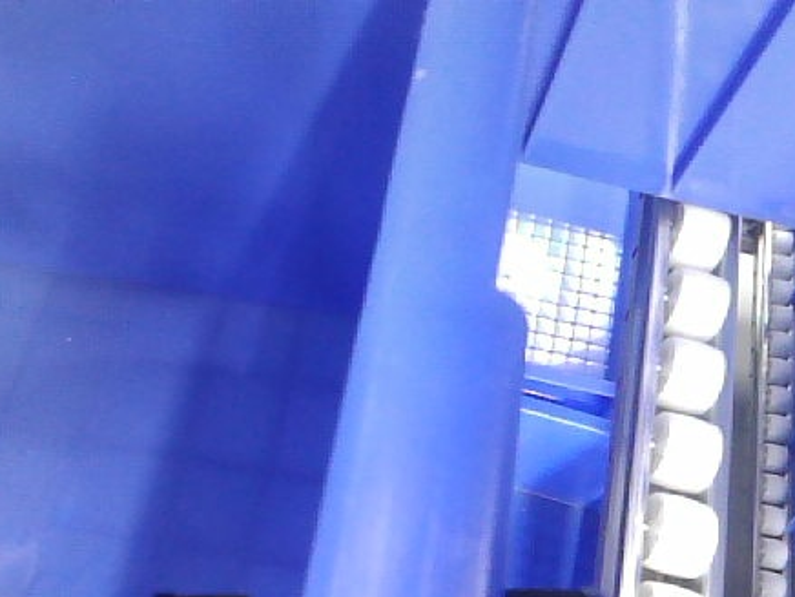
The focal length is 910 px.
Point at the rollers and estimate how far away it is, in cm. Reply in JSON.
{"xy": [682, 457], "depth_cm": 37.1}
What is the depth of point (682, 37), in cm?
34.2
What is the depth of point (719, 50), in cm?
34.3
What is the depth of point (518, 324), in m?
0.127
